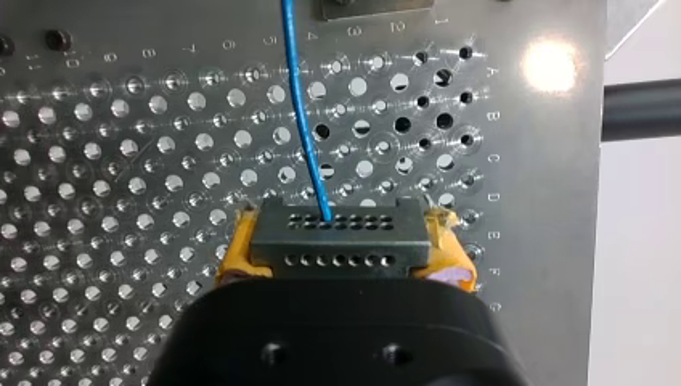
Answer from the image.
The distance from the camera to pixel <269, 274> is 117 mm.
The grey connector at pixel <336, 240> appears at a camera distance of 115 mm.
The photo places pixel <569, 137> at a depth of 230 mm.
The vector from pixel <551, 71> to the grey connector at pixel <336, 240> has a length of 162 mm.
